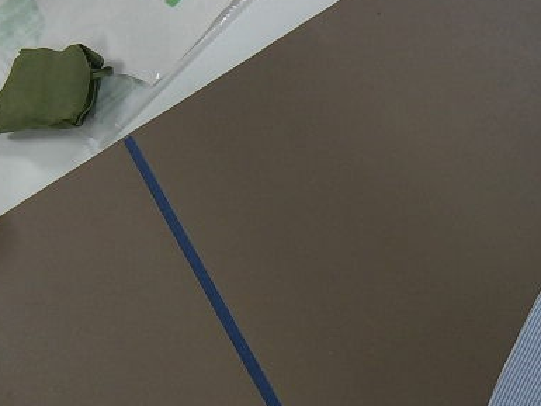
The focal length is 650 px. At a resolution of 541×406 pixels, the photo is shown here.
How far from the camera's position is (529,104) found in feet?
1.787

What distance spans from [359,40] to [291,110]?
9.4cm

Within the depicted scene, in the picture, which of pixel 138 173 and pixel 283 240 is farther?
pixel 138 173

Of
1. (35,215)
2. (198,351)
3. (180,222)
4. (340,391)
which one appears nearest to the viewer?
(340,391)

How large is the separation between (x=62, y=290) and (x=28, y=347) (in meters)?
0.056

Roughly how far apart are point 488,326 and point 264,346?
0.174m

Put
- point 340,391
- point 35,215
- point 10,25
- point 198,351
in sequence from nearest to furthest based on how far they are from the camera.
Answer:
1. point 340,391
2. point 198,351
3. point 35,215
4. point 10,25

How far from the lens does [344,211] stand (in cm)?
54.8

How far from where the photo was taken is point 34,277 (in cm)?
60.6

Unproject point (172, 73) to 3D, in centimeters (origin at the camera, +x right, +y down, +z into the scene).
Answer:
(-11.6, -15.3, 80.5)

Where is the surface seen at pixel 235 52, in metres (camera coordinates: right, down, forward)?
(-0.041, -0.177, 0.794)

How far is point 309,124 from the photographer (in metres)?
0.597

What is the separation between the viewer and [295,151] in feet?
1.930

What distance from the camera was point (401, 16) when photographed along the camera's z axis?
62.2 cm

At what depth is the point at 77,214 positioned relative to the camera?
0.623 metres

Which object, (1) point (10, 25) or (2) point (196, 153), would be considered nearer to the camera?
(2) point (196, 153)

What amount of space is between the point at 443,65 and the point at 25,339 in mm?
440

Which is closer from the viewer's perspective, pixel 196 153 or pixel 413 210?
pixel 413 210

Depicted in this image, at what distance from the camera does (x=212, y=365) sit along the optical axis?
52.0 centimetres

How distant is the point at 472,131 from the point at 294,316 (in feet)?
0.712

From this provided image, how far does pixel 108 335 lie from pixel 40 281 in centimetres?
9.2

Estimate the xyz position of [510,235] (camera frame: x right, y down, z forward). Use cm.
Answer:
(18.8, 2.5, 49.9)

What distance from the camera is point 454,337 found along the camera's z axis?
1.560 feet
